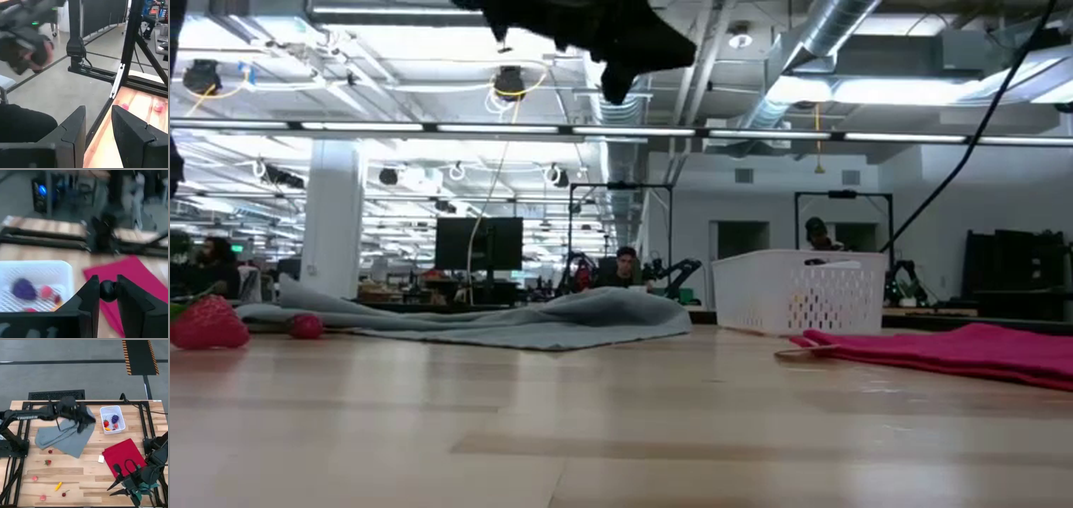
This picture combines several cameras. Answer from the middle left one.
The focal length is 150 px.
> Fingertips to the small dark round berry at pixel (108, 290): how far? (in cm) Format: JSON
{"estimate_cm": 0.9}
